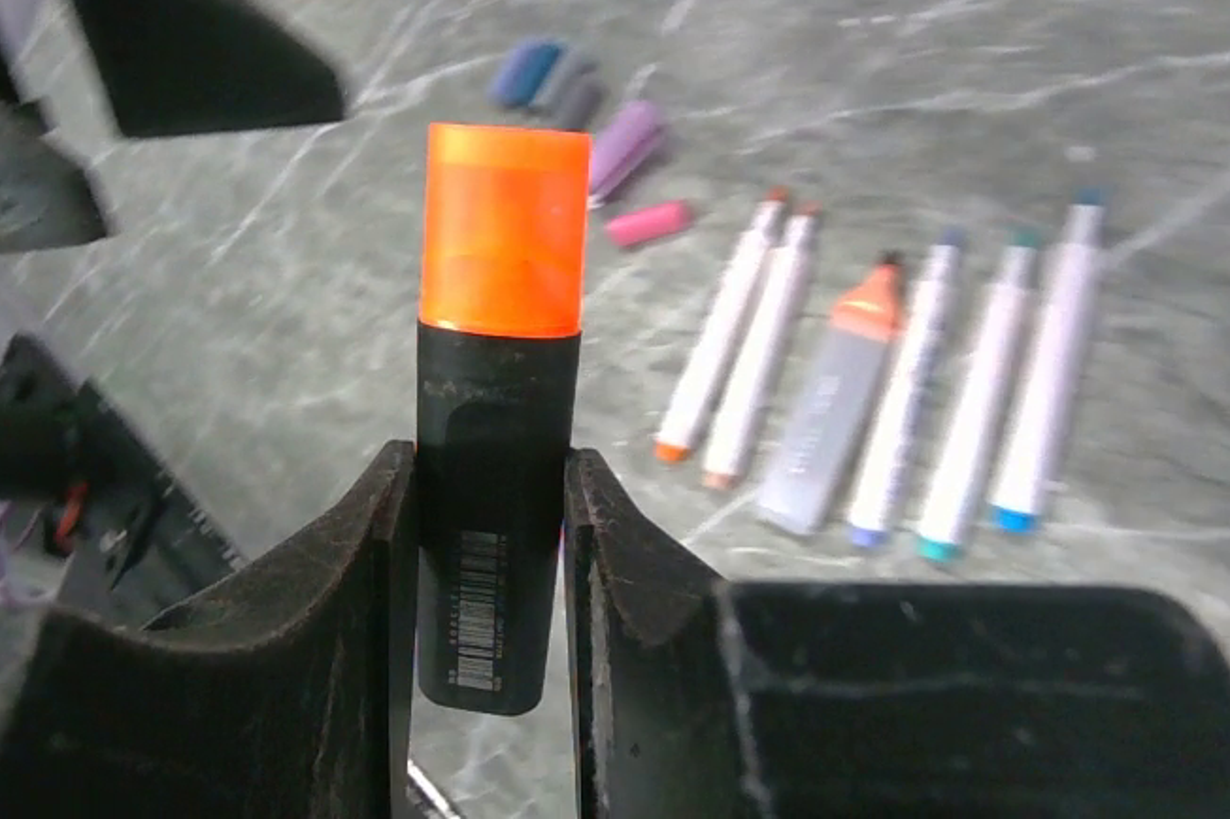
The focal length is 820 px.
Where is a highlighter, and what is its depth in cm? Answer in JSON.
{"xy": [506, 172], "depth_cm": 12.4}
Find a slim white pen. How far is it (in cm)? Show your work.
Location: (789, 263)
Edge pixels: (717, 487), (810, 204)
Size in pixels = √((810 − 717)² + (487 − 204)²) = 298 px
Physical size ≈ 11.2 cm
Depth = focal length × physical size / size in pixels = 820 × 11.2 / 298 = 30.8 cm
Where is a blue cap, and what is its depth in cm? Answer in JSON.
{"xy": [1017, 521], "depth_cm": 25.8}
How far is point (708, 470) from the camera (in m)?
0.308
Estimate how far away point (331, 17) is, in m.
0.448
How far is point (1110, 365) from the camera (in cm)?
25.4
